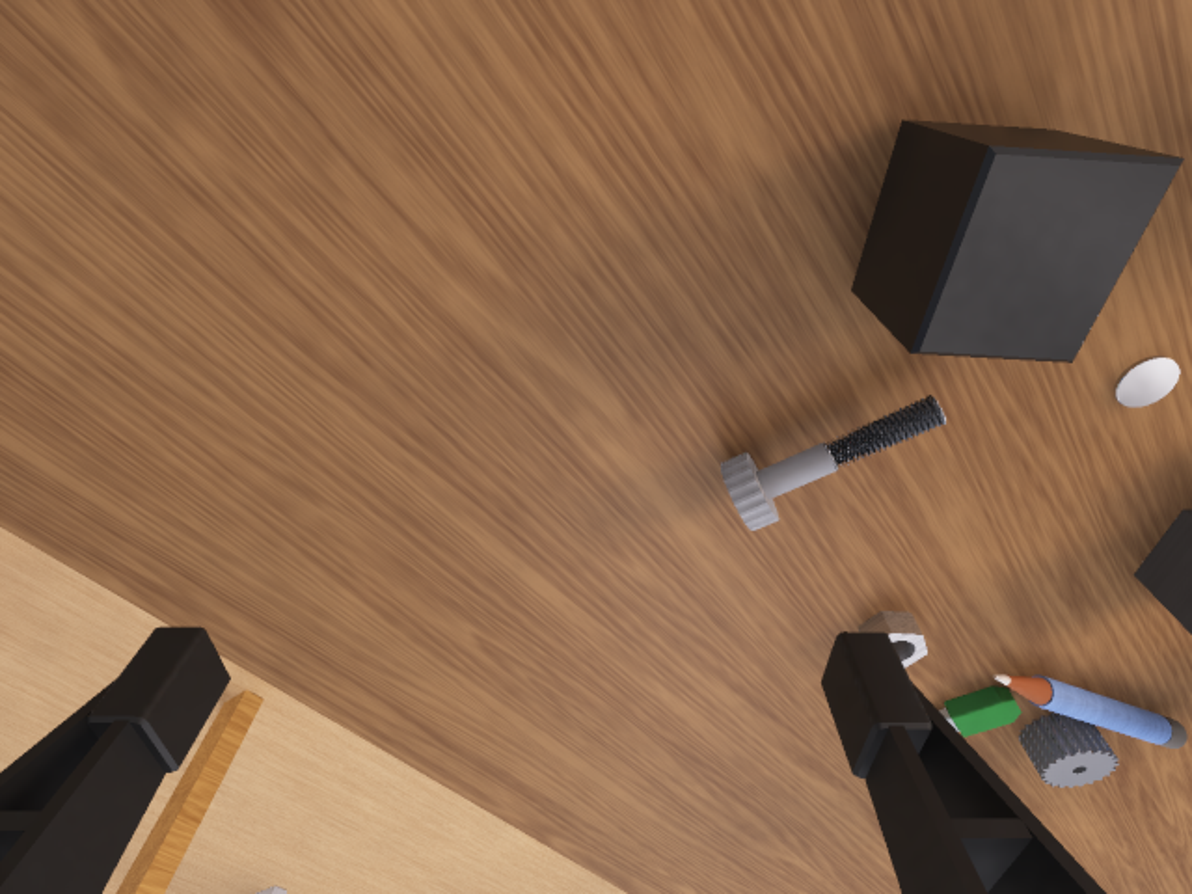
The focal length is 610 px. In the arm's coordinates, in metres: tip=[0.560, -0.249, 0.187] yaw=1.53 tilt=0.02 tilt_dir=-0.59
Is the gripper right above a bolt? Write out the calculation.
Bolt: pixel (820, 460)
Spot straight below the gripper: (571, 291)
Offset right in the image ≈ 0.090 m
Offset up in the image ≈ -0.055 m
Image right, in the arm's axes = (cos(yaw), sin(yaw)) = (cos(1.53), sin(1.53)) = (0.041, 0.999)
Image up, in the arm's axes = (-sin(yaw), cos(yaw)) = (-0.999, 0.041)
Move = offset right × image right + offset up × image up = 0.090 × (0.041, 0.999) + (-0.055) × (-0.999, 0.041) = (0.059, 0.088) m
Target = tip + move = (0.560, -0.249) + (0.059, 0.088) = (0.619, -0.161) m
Length of the move = √(0.059² + 0.088²) = 0.106 m
Lined up (within 0.02 m)? 0.106 ≥ 0.02, so no
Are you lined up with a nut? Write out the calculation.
Nut: pixel (898, 630)
Spot straight below the gripper: (571, 291)
Offset right in the image ≈ 0.151 m
Offset up in the image ≈ -0.157 m
Image right, in the arm's axes = (cos(yaw), sin(yaw)) = (cos(1.53), sin(1.53)) = (0.041, 0.999)
Image up, in the arm's axes = (-sin(yaw), cos(yaw)) = (-0.999, 0.041)
Move = offset right × image right + offset up × image up = 0.151 × (0.041, 0.999) + (-0.157) × (-0.999, 0.041) = (0.163, 0.144) m
Target = tip + move = (0.560, -0.249) + (0.163, 0.144) = (0.723, -0.105) m
Length of the move = √(0.163² + 0.144²) = 0.217 m
Lined up (within 0.02 m)? 0.217 ≥ 0.02, so no
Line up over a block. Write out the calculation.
Block: pixel (1004, 237)
Spot straight below the gripper: (571, 291)
Offset right in the image ≈ 0.106 m
Offset up in the image ≈ 0.033 m
Image right, in the arm's axes = (cos(yaw), sin(yaw)) = (cos(1.53), sin(1.53)) = (0.041, 0.999)
Image up, in the arm's axes = (-sin(yaw), cos(yaw)) = (-0.999, 0.041)
Move = offset right × image right + offset up × image up = 0.106 × (0.041, 0.999) + 0.033 × (-0.999, 0.041) = (-0.029, 0.107) m
Target = tip + move = (0.560, -0.249) + (-0.029, 0.107) = (0.531, -0.142) m
Length of the move = √((-0.029)² + 0.107²) = 0.111 m
Lined up before the move (within 0.02 m)? 0.111 ≥ 0.02, so no
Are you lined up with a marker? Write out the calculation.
Marker: pixel (1097, 710)
Spot straight below the gripper: (571, 291)
Offset right in the image ≈ 0.268 m
Offset up in the image ≈ -0.214 m
Image right, in the arm's axes = (cos(yaw), sin(yaw)) = (cos(1.53), sin(1.53)) = (0.041, 0.999)
Image up, in the arm's axes = (-sin(yaw), cos(yaw)) = (-0.999, 0.041)
Move = offset right × image right + offset up × image up = 0.268 × (0.041, 0.999) + (-0.214) × (-0.999, 0.041) = (0.225, 0.259) m
Target = tip + move = (0.560, -0.249) + (0.225, 0.259) = (0.785, 0.010) m
Length of the move = √(0.225² + 0.259²) = 0.343 m
Lined up (within 0.02 m)? 0.343 ≥ 0.02, so no
